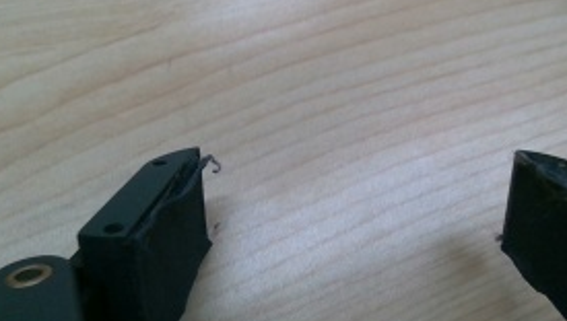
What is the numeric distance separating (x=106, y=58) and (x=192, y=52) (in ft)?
0.08

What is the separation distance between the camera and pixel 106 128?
12.0 centimetres

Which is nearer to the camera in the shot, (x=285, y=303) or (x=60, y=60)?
(x=285, y=303)

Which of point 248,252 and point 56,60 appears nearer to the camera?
point 248,252

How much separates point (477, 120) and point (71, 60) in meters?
0.12

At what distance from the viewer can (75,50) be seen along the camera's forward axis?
0.13 meters

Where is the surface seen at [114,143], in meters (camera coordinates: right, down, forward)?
(-0.043, -0.004, 0.118)

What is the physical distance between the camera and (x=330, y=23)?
0.14 metres

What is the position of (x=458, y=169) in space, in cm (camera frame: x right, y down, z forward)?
(4.7, 0.2, 11.7)

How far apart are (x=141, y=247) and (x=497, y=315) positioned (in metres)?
0.08

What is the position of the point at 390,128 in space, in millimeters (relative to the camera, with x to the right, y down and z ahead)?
(30, -9, 122)

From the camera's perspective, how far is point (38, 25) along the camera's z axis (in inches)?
5.36

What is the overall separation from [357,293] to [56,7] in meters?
0.12

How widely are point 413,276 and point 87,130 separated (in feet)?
0.30

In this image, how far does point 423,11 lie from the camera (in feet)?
0.47

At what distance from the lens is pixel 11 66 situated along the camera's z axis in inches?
5.07

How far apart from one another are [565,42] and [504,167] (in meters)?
0.06

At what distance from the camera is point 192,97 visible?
0.12m

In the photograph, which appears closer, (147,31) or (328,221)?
(328,221)

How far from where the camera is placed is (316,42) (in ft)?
0.45

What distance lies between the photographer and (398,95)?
128 mm
